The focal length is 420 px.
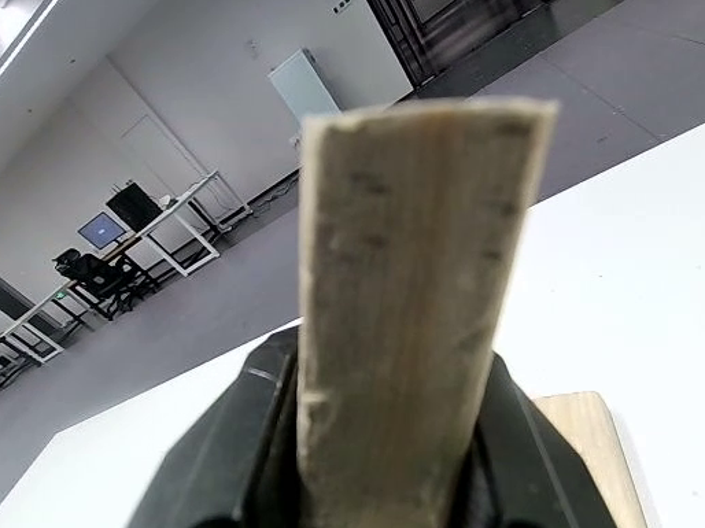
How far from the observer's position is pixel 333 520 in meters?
0.06

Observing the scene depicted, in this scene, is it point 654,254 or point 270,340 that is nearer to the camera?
point 270,340

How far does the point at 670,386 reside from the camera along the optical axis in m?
0.20

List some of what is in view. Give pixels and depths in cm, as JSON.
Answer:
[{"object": "leg", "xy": [409, 296], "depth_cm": 5.5}]

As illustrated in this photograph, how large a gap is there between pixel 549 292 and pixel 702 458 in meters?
0.15

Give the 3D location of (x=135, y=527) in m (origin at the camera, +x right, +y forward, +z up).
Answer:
(-0.027, 0.051, -0.033)

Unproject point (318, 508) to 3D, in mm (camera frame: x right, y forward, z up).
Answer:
(-5, 60, -37)

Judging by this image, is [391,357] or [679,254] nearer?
[391,357]

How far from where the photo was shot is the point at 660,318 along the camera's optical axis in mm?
233

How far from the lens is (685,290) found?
239 mm

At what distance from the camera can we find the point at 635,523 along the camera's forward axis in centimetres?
15.9

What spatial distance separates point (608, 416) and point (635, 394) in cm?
2.0

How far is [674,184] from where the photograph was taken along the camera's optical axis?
31.8 cm

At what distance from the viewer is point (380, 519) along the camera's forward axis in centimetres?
6.0

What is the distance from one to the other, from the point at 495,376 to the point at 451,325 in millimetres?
19

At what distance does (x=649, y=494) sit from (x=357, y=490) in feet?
0.60

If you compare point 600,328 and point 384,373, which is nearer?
point 384,373

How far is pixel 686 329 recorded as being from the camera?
218 millimetres
